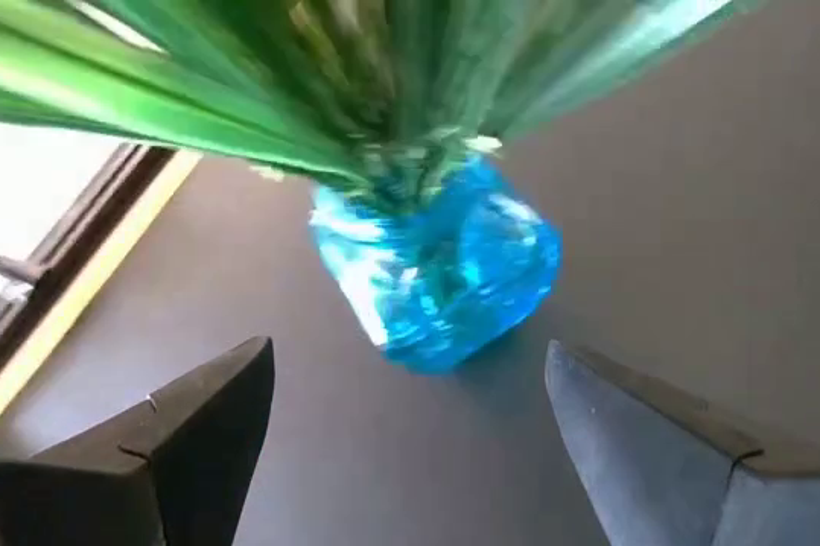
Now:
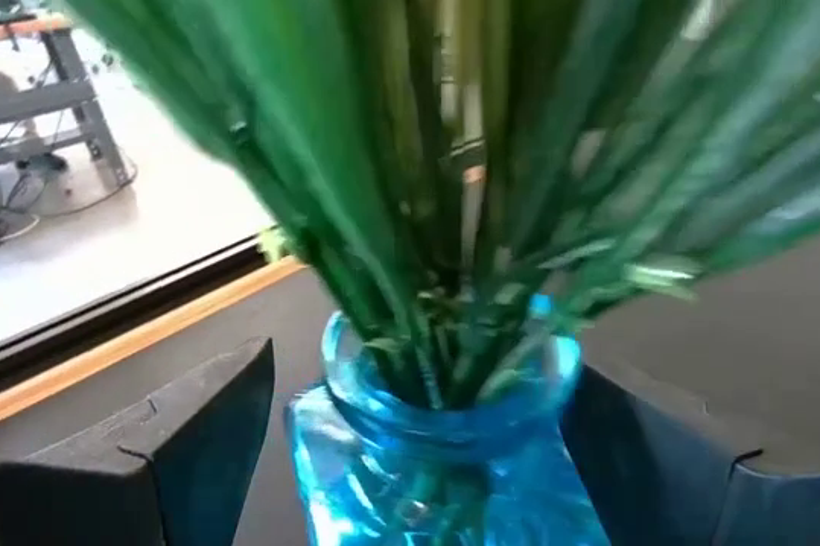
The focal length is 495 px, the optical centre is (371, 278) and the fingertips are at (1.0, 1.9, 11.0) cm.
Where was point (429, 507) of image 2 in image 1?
[425, 265]
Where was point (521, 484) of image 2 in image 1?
[476, 226]
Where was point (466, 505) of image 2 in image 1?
[445, 255]
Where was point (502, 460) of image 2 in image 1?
[461, 222]
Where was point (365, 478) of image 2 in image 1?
[382, 264]
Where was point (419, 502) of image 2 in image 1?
[418, 266]
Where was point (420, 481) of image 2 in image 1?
[415, 255]
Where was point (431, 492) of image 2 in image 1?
[423, 257]
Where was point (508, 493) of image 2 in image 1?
[470, 235]
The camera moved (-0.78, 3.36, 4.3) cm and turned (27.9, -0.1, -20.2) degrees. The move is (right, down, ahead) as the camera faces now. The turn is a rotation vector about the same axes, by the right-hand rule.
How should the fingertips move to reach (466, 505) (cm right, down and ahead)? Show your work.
In image 1: (445, 255)
Lens distortion: small
Corrected for the turn = (445, 255) rotated by (-27.9, 0.1, 20.2) degrees = (412, 538)
Parallax in x = 412 - 466 = -54 px
Pixels from centre = 412 - 371 = 41 px
Depth = (focal length * move right - pixels from centre * move ahead) / parallax = (495 * (-0.78) - 41 * 4.3) / (-54) = (-386.1 - 176.3) / (-54) = -562.4 / (-54) = 10.4 cm
Right of the camera = (x - centre x) * depth / focal length = (466 - 371) * 10.4 / 495 = 2.0 cm
Down from the camera = (y - centre y) * depth / focal length = (505 - 278) * 10.4 / 495 = 4.8 cm
Offset = (right, down, depth) - fingertips = (2.0, 4.8, 10.4) - (1.0, 1.9, 11.0) = (1.0, 2.9, -0.6) cm
Would closing now pinch that exact spot? no
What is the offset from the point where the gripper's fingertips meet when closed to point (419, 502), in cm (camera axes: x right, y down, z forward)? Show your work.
In image 1: (418, 266)
Lens distortion: small, but the parallax is too slight for a reliable depth
Depth ≈ 9.9 cm
Right of the camera = (x - centre x) * depth / focal length = (419 - 371) * 9.9 / 495 = 1.0 cm
Down from the camera = (y - centre y) * depth / focal length = (502 - 278) * 9.9 / 495 = 4.5 cm
Offset = (right, down, depth) - fingertips = (1.0, 4.5, 9.9) - (1.0, 1.9, 11.0) = (0.0, 2.6, -1.1) cm
Would closing now pinch that exact spot? no
